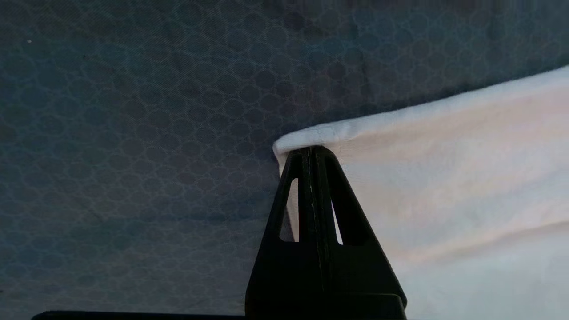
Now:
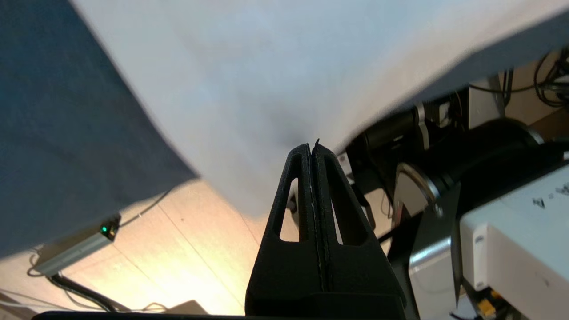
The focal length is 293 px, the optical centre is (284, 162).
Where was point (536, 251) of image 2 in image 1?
out of view
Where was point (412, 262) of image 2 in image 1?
out of view
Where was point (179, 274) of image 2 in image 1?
out of view
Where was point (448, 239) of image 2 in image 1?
out of view
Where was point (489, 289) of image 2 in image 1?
out of view
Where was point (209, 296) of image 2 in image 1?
out of view
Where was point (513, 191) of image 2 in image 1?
out of view
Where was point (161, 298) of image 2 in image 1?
out of view
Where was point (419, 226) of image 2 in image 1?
out of view
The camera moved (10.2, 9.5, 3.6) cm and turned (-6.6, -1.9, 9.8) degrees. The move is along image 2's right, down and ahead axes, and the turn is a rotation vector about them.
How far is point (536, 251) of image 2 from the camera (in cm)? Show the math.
In image 1: out of view, so can't triangulate
Estimated depth ~ 26.8 cm
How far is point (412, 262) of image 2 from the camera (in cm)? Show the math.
In image 1: out of view, so can't triangulate
Estimated depth ~ 30.8 cm
